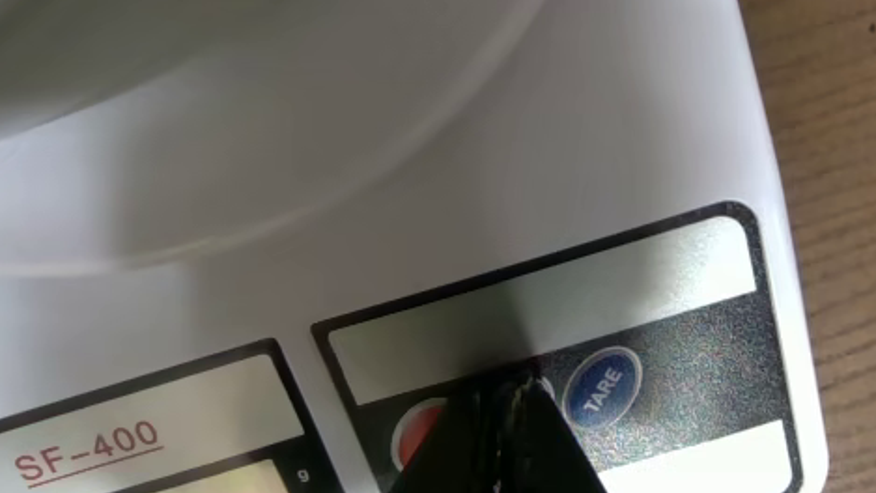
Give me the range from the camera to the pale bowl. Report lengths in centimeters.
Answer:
8.0 cm
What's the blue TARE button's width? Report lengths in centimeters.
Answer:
1.1 cm
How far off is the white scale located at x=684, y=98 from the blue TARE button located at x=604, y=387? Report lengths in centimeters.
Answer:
4.6 cm
